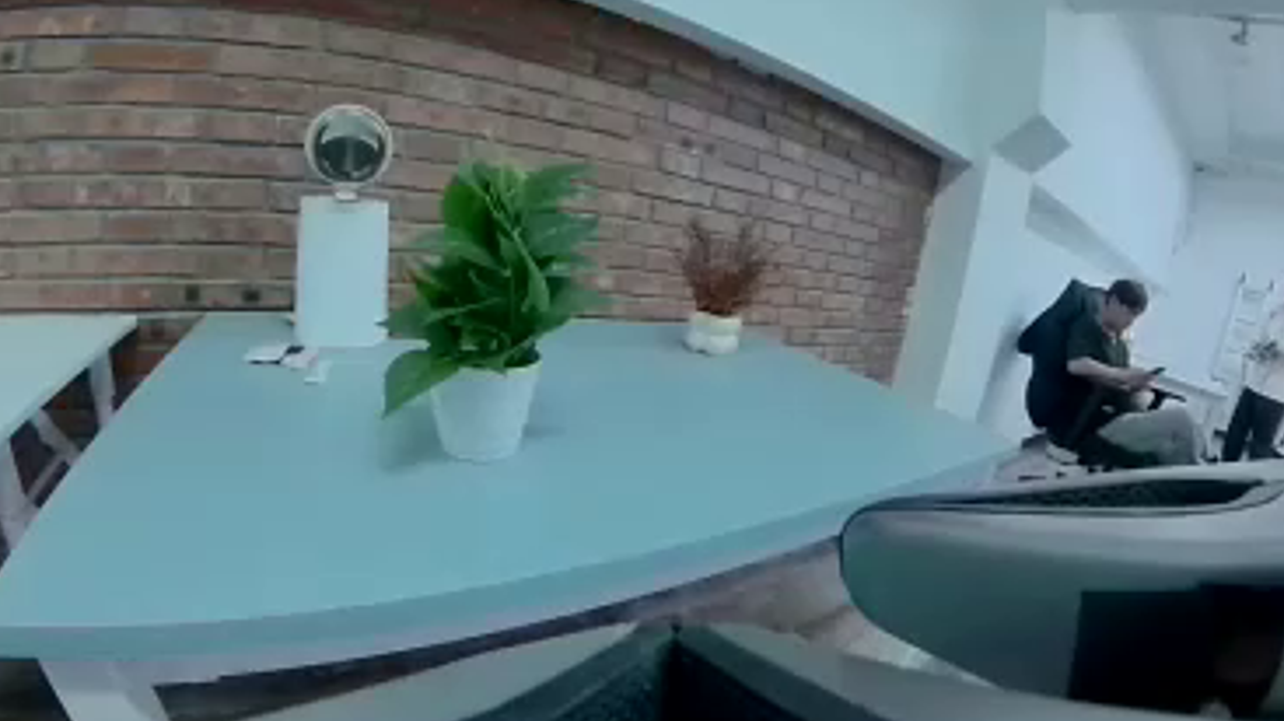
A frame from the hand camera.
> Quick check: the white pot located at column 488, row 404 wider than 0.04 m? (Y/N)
Y
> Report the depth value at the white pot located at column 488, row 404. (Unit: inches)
Approximately 17.3 in
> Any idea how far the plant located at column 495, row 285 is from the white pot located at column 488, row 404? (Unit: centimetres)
Approximately 10.6 cm
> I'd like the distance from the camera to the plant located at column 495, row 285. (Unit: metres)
Approximately 0.396 m
